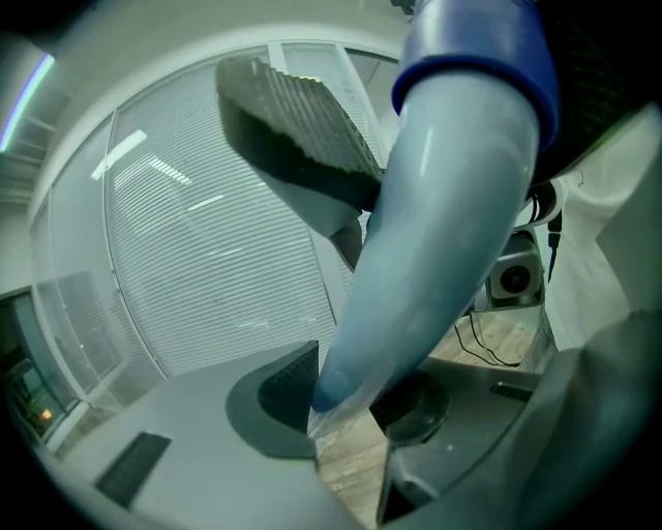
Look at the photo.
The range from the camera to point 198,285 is sixty-two centimetres.
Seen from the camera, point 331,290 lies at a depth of seventy-nine centimetres.
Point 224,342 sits sixty-nine centimetres from the camera.
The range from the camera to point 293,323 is seventy-seven centimetres.
